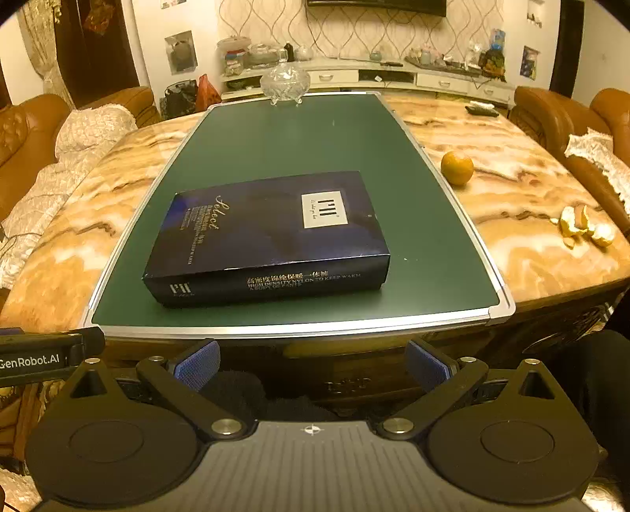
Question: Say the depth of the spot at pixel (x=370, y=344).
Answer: 0.324m.

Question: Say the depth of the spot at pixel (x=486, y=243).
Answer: 0.396m.

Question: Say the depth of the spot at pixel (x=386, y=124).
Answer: 0.662m.

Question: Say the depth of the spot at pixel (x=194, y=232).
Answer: 0.334m.

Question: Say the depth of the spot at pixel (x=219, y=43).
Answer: 1.650m.

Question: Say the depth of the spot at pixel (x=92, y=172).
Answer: 0.690m.

